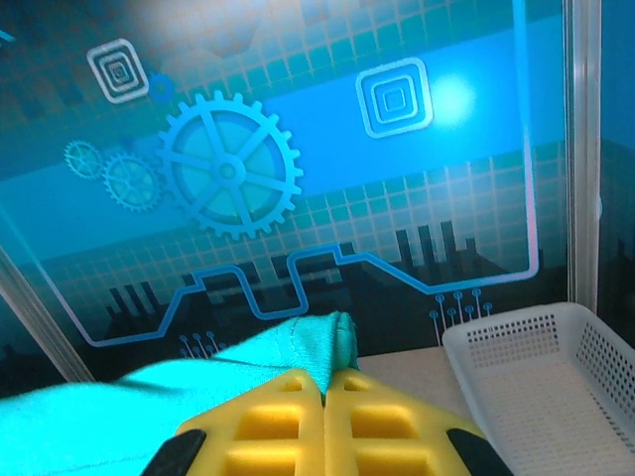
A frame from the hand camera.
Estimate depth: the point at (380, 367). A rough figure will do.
roughly 85 centimetres

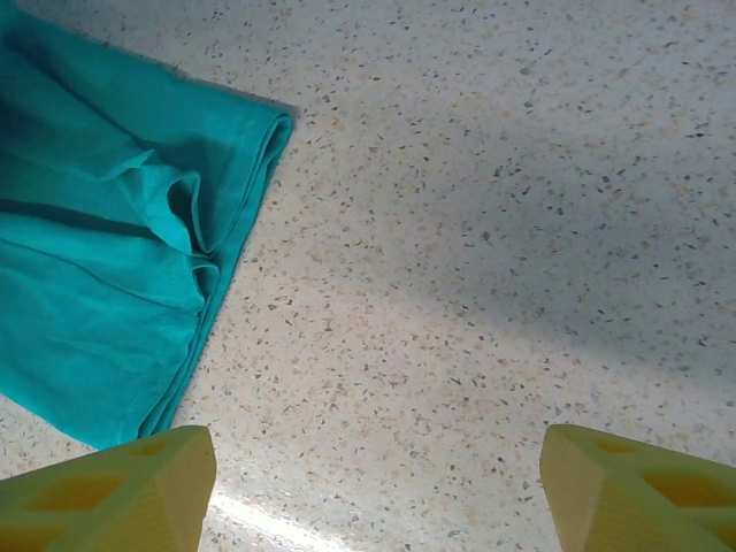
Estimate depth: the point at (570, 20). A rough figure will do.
roughly 22 centimetres

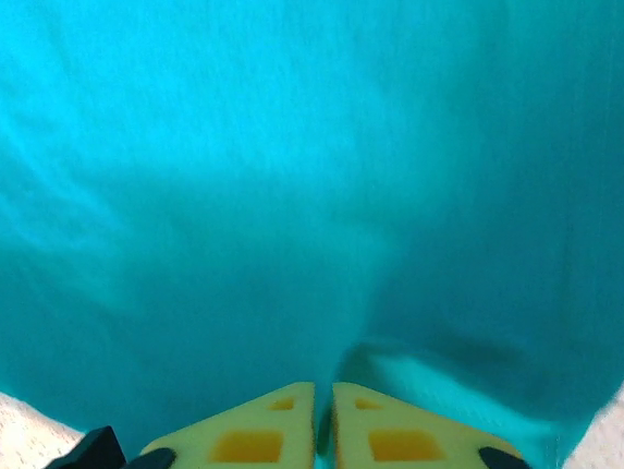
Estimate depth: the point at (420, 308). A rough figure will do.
roughly 13 centimetres

